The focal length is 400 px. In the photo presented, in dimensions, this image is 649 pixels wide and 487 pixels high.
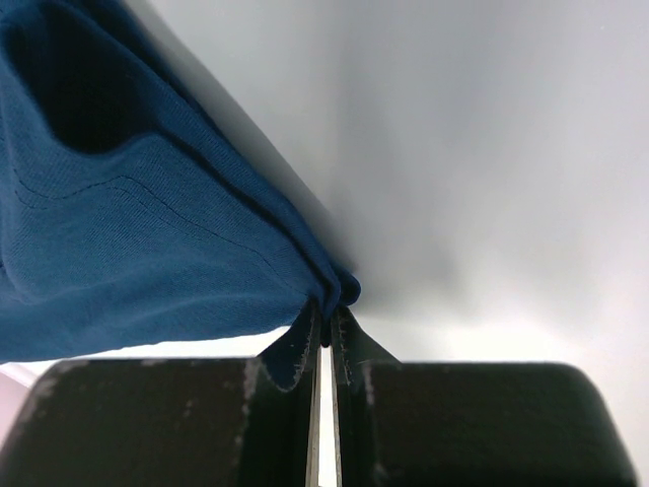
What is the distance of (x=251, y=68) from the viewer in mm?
94

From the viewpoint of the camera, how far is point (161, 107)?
9.0 cm

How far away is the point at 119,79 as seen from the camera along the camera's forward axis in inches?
3.39

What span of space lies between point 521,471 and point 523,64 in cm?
7.6

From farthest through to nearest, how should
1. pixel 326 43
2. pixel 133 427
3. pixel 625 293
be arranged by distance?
pixel 625 293 → pixel 326 43 → pixel 133 427

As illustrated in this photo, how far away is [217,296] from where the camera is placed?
13.3cm

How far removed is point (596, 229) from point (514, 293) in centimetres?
3.5

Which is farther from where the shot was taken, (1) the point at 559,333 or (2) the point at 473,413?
(1) the point at 559,333

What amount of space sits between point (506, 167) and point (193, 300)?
109 millimetres

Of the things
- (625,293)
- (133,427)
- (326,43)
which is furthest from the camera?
(625,293)

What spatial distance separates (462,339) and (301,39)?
0.402ft

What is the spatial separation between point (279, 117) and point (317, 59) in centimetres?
2.0

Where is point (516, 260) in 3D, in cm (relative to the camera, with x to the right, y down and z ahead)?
(5.5, 0.5, 11.4)

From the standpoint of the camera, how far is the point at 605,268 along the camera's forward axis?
0.105 m

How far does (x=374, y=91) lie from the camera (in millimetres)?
89

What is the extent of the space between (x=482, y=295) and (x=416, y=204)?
0.146 ft

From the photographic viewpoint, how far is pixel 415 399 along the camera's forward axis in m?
0.028

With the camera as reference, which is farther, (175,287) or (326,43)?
(175,287)

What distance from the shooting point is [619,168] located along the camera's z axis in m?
0.084

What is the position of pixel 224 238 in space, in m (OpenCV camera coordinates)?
(-0.030, -0.001, 0.111)

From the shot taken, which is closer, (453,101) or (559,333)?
(453,101)

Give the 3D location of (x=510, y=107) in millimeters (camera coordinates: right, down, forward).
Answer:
(38, -29, 83)

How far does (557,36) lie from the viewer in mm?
71
